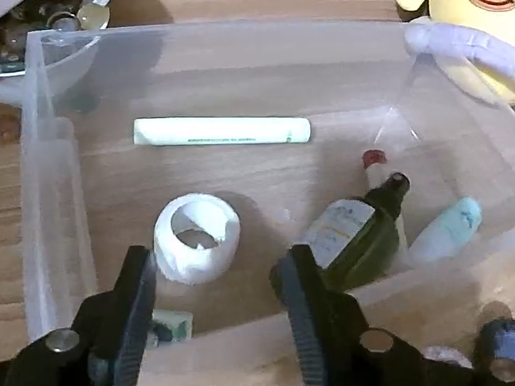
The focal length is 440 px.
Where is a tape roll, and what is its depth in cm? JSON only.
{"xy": [183, 264], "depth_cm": 18.5}
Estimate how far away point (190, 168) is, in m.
0.253
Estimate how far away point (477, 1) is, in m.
0.291
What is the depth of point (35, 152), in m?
0.149
